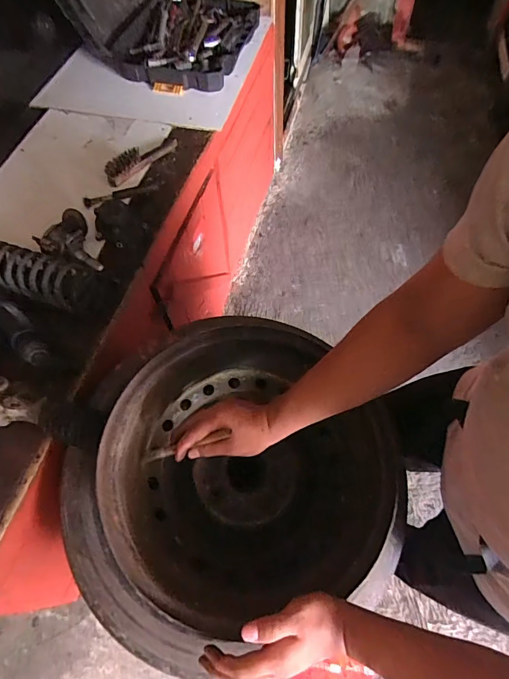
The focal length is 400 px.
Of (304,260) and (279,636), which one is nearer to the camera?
(279,636)

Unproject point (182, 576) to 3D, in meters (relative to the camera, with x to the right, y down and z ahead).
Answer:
(-0.090, 0.297, 0.499)

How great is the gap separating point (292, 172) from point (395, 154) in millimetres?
520

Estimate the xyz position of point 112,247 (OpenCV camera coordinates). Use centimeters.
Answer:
(-30.1, -19.5, 84.3)

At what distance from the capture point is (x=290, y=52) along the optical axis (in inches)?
73.52

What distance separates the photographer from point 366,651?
0.379 m

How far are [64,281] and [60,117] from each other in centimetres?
59.9

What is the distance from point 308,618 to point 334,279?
4.518 feet

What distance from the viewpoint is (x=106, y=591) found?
564mm

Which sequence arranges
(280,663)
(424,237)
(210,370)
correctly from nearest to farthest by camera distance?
(280,663)
(210,370)
(424,237)

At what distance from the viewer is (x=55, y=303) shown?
0.756 metres

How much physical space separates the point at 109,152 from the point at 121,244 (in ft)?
1.135

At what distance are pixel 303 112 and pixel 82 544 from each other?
2.102 metres

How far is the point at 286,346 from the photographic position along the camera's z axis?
59.5 centimetres

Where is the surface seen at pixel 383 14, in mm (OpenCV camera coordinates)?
(685, -1732, 2125)

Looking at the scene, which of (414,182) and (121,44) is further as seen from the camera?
(414,182)

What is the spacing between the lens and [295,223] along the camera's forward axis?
1.753 m

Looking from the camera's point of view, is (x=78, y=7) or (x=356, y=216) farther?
(x=356, y=216)

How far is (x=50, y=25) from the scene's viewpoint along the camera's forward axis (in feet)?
3.496

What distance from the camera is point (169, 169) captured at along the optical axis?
970 millimetres

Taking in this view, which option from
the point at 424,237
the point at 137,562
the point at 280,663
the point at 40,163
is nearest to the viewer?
the point at 280,663

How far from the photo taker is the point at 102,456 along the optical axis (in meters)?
0.499

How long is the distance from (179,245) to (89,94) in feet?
1.819
